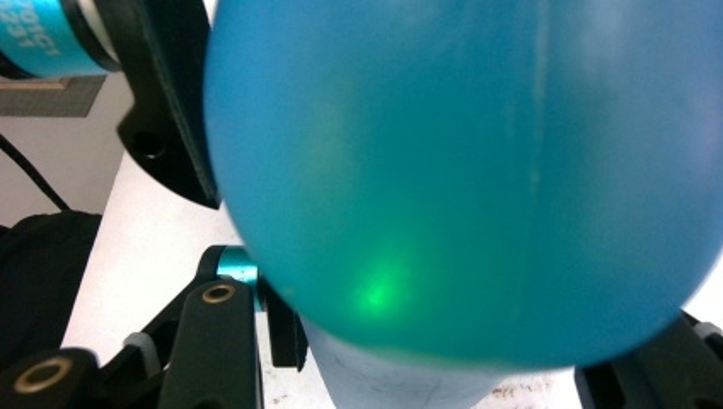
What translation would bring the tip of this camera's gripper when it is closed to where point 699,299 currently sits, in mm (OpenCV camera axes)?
(197, 51, 111)

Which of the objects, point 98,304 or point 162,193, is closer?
point 98,304

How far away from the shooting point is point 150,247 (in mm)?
238

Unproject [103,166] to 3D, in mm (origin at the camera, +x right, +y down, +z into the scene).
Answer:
(-821, -121, 1173)

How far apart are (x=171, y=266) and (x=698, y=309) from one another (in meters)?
0.32

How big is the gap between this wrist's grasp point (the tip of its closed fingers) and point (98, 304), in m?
0.20

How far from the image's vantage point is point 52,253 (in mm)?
363

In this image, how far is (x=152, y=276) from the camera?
22.8cm

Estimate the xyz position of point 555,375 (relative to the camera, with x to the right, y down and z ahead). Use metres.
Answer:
(0.106, 0.094, 0.201)

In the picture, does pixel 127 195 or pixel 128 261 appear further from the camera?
pixel 127 195

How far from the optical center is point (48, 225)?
15.38 inches

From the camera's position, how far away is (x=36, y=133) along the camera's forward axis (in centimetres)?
124.6

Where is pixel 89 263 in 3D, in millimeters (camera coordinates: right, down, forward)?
(-171, 37, 232)

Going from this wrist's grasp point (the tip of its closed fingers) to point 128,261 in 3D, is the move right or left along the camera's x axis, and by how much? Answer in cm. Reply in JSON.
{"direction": "left", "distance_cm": 15.6}

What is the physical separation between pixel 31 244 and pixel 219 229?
0.861ft

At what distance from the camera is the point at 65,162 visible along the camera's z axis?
1.18 m

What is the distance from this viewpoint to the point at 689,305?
0.725ft

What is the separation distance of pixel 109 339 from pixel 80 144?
1.31 m

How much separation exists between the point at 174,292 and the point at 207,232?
42mm

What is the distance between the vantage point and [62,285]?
0.35 metres

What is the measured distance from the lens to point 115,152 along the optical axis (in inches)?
47.25

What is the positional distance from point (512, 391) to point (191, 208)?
226mm

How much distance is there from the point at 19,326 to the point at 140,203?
19.8 cm
